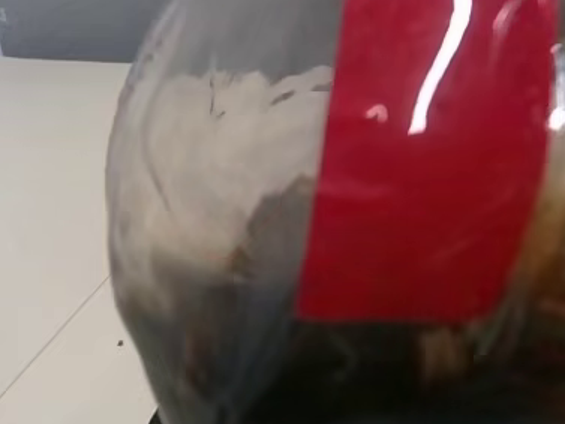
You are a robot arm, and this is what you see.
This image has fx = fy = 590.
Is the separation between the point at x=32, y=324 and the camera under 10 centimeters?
Nope.

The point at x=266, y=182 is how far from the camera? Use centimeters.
Close to 15.5 centimeters.

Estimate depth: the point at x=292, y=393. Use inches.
That's 3.5 inches.

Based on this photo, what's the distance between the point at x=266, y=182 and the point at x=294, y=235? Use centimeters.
Roughly 2.6 centimeters.

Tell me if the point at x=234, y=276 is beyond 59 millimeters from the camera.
Yep.

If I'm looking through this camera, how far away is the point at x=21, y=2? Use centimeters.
71.0 centimeters or so.

